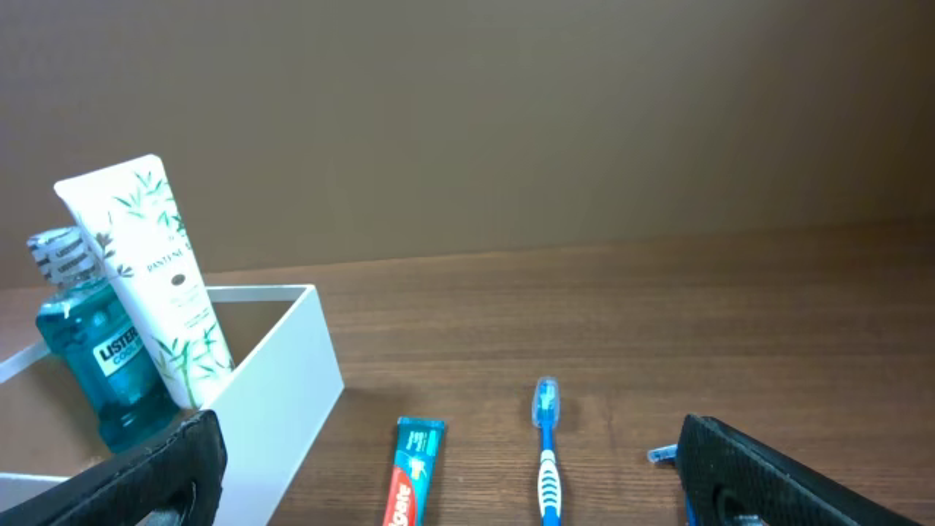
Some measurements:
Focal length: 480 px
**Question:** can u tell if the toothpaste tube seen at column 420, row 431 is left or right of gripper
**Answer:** Left.

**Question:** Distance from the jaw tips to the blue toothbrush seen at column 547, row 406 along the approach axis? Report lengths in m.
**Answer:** 0.188 m.

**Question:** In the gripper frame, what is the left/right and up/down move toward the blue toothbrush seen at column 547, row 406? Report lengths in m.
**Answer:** 0.058 m right, 0.159 m down.

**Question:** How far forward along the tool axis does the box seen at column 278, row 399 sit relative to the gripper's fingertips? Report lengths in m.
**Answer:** 0.171 m.

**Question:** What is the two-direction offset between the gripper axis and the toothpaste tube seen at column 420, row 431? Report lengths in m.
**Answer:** 0.032 m left, 0.178 m down.

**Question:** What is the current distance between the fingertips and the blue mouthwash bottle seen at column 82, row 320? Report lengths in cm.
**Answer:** 33.6 cm.

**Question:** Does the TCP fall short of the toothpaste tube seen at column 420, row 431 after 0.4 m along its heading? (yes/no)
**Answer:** No.

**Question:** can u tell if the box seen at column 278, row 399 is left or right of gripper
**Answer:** Left.

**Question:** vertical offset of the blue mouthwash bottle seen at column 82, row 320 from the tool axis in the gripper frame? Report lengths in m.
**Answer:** 0.096 m down.

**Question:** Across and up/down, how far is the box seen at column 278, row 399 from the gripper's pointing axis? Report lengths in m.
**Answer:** 0.122 m left, 0.139 m down.

